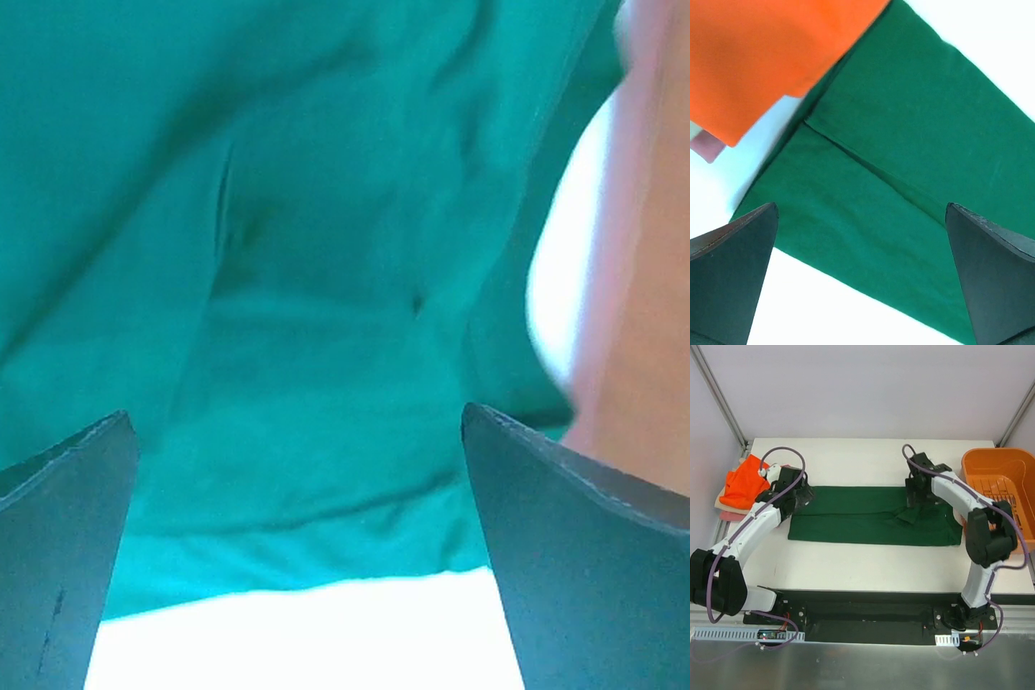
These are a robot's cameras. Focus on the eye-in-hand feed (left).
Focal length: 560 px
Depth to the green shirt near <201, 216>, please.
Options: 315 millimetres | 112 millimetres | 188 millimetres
188 millimetres
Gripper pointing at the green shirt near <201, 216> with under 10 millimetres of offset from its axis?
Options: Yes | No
No
